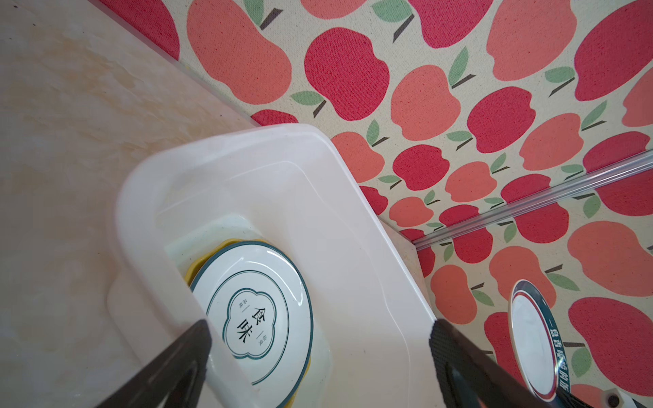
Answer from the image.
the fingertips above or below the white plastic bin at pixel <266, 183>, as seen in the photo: below
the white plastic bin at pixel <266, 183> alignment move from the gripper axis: 7.0 cm left; 2.5 cm down
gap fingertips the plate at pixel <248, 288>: 21.3 cm
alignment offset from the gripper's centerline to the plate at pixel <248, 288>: 9.1 cm left; 13.0 cm down
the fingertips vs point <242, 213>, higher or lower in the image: lower
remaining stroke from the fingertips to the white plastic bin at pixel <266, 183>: 20.5 cm
